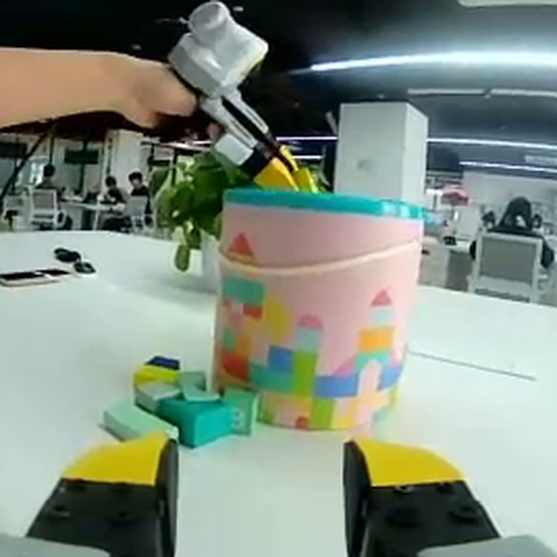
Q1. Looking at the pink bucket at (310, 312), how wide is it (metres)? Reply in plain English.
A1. Measured across, the pink bucket at (310, 312) comes to 0.172 metres.

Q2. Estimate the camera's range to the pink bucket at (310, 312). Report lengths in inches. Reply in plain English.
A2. The distance from the camera to the pink bucket at (310, 312) is 13.5 inches.

